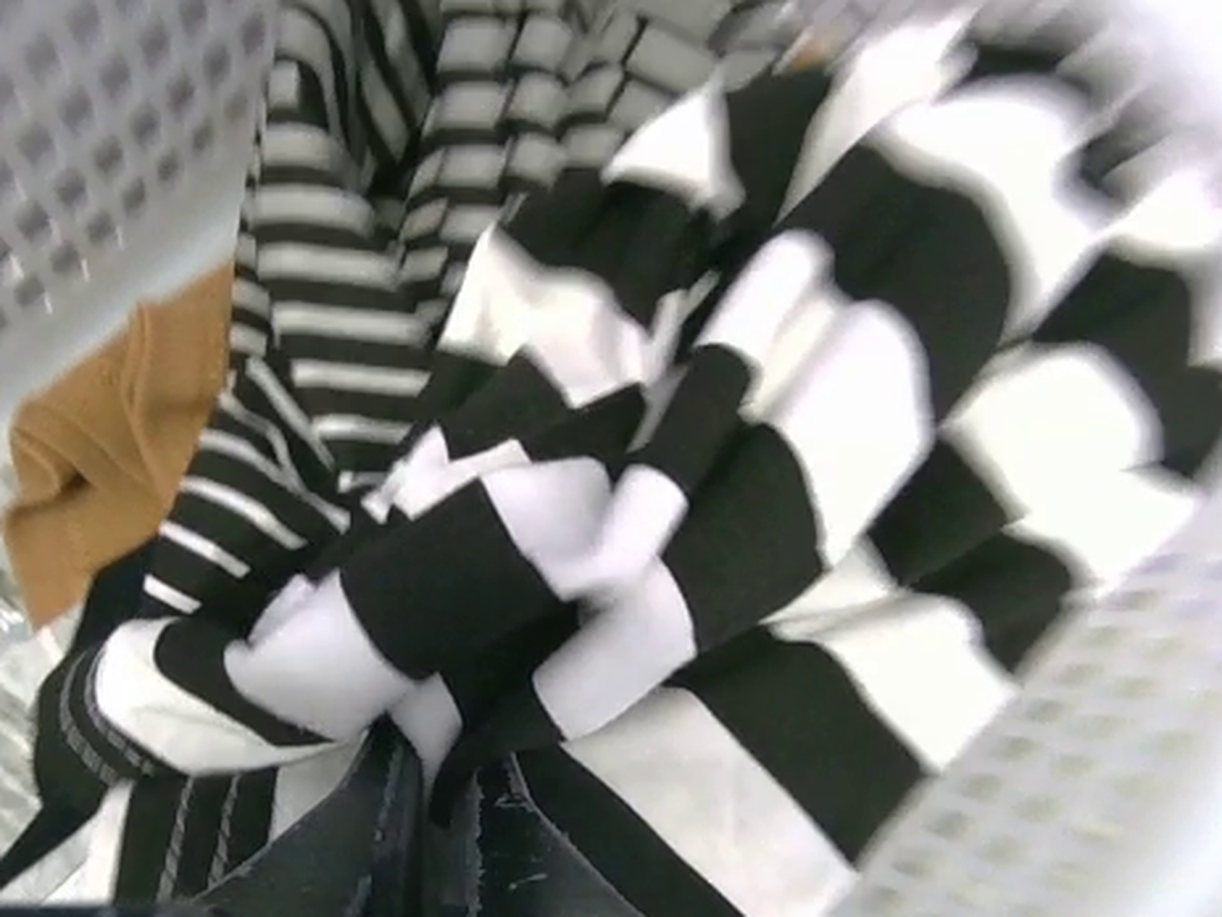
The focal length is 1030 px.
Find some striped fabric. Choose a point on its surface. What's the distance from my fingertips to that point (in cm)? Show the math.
Where the fingertips would meet: at (452, 738), depth ≈ 14.9 cm
Striped fabric: at (688, 417), depth ≈ 13.1 cm
Ahead = object depth - fingertip depth = 13.1 - 14.9 = -1.8 cm
Right of the fingertips ≈ 3.1 cm
Down from the fingertips ≈ -4.3 cm
Distance = √(ahead² + right² + down²) = √((-1.8)² + 3.1² + (-4.3)²) = 5.6 cm
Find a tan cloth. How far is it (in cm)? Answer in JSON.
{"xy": [104, 444], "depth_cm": 21.8}
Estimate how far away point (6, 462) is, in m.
0.235
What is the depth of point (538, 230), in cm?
14.2
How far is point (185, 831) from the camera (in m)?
0.146
